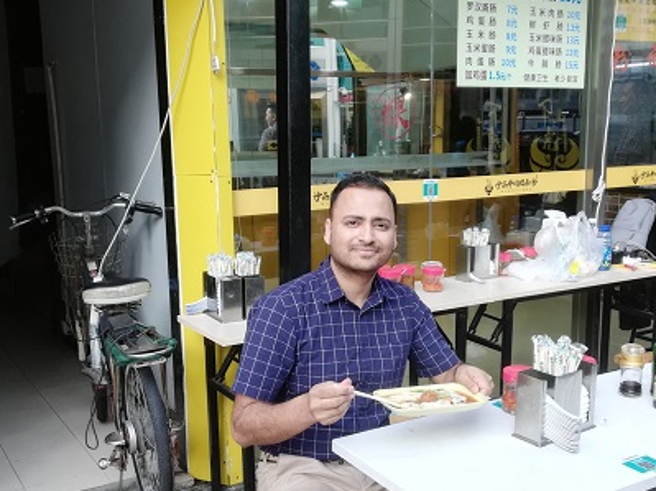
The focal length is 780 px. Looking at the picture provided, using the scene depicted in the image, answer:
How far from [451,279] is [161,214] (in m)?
1.40

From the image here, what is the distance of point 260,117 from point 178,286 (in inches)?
32.0

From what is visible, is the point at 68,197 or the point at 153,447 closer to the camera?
the point at 153,447

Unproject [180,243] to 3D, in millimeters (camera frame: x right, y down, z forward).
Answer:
(-629, -5, 3356)

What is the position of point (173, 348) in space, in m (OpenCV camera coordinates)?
(-0.66, 0.44, 3.35)

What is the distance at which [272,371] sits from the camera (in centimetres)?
201

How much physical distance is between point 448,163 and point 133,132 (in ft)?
5.24

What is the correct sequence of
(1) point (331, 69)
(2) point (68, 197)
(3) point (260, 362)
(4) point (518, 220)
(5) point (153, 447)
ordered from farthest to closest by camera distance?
(2) point (68, 197) > (4) point (518, 220) > (1) point (331, 69) > (5) point (153, 447) > (3) point (260, 362)

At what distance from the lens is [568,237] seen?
373 cm

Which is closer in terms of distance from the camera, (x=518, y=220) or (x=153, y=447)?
(x=153, y=447)

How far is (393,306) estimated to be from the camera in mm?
2195

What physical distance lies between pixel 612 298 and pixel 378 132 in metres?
1.70

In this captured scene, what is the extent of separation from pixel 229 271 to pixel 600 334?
224 cm

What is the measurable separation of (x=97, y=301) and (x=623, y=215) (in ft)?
9.10

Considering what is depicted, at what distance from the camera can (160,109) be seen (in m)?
3.45

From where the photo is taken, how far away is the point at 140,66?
380 cm

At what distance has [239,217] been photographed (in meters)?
3.30

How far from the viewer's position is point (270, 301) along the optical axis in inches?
82.1

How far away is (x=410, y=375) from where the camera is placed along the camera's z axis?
2753 mm

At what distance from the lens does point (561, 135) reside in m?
4.25

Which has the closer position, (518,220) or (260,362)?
(260,362)

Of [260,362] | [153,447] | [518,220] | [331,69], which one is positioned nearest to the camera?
[260,362]

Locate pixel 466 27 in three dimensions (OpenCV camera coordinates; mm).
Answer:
(659, -1038, 3777)
